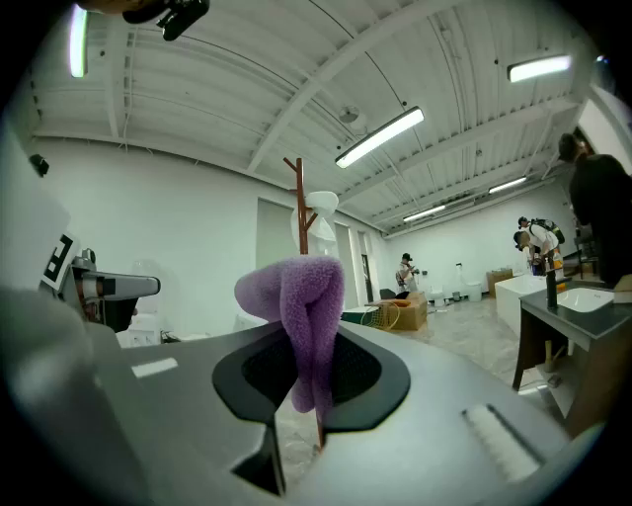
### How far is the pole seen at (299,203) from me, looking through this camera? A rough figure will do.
0.6m

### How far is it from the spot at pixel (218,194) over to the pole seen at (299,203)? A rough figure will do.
1.7m

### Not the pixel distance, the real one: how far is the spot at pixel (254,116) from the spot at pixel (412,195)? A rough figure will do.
3.1m

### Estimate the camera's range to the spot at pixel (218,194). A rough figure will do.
1.7m

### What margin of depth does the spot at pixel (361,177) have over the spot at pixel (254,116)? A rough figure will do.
1.2m

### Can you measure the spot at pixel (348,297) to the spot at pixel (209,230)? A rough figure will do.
2.8m

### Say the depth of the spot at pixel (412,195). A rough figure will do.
2.8m

